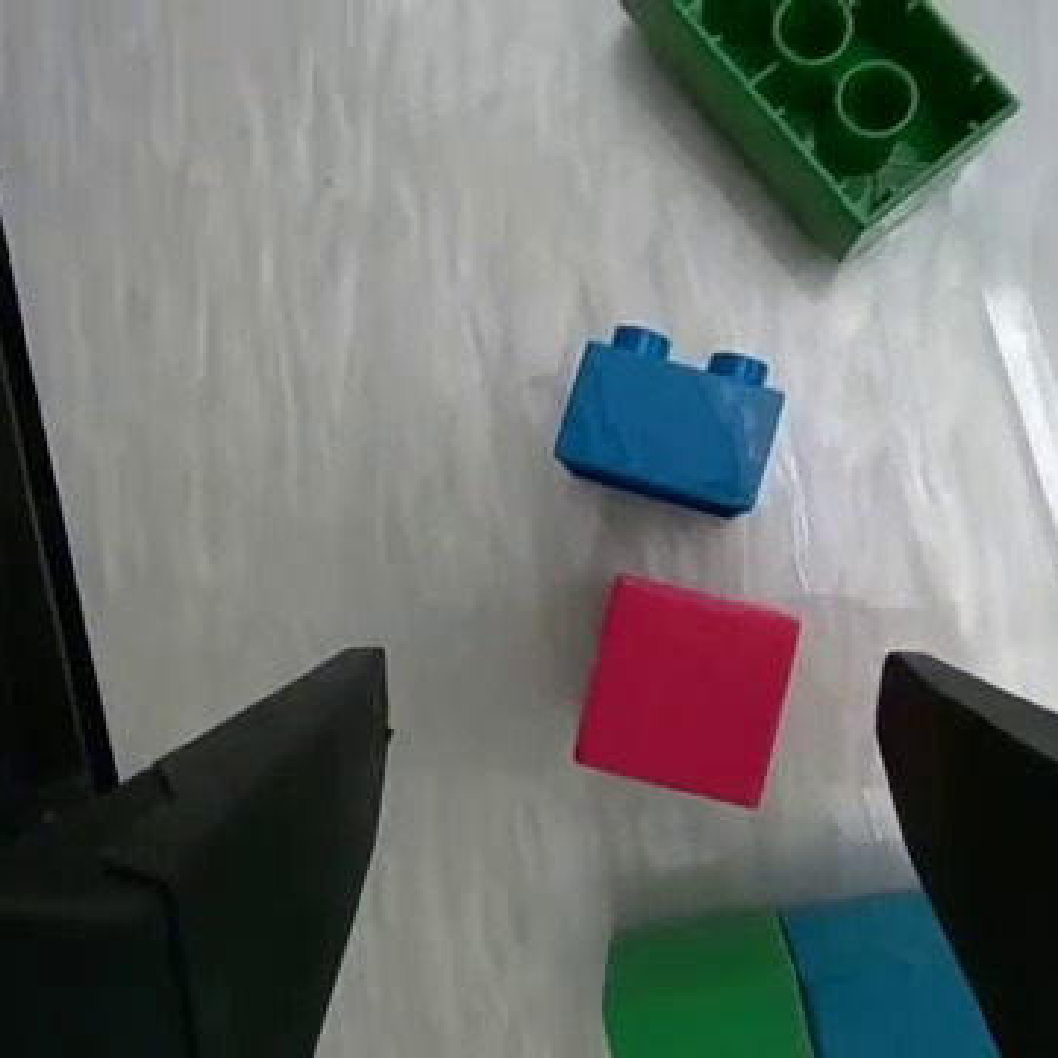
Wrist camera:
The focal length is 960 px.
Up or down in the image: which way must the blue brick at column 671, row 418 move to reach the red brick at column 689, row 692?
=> down
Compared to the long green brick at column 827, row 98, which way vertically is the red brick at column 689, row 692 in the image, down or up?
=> down
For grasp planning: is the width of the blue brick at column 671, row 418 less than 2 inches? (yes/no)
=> yes
